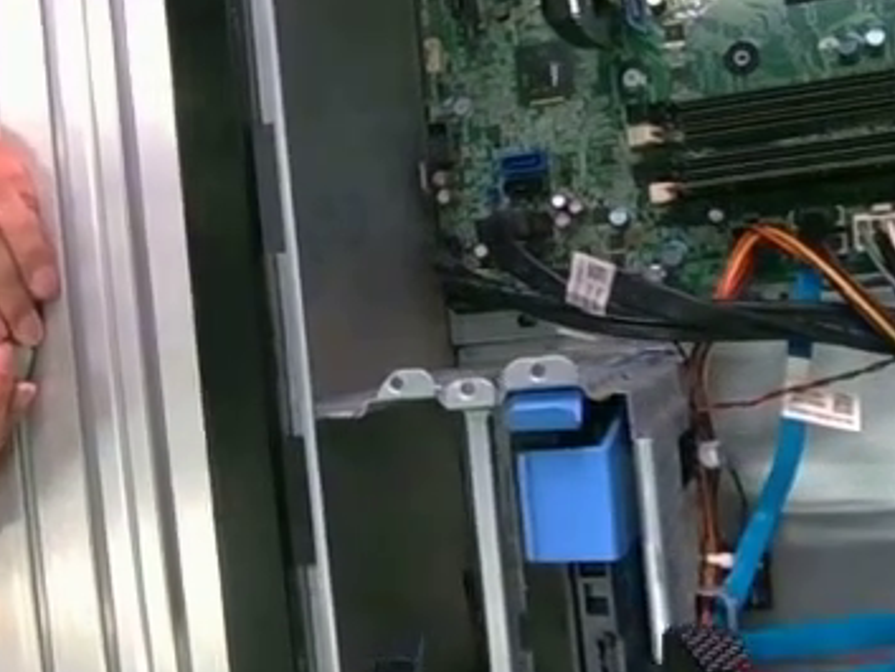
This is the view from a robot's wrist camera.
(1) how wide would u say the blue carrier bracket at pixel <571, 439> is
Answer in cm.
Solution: 2.8 cm
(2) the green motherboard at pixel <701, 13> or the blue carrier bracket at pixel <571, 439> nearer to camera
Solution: The blue carrier bracket
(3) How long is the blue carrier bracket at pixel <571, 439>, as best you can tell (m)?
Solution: 0.041 m
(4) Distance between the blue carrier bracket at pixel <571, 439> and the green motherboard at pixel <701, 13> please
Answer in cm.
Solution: 19.1 cm
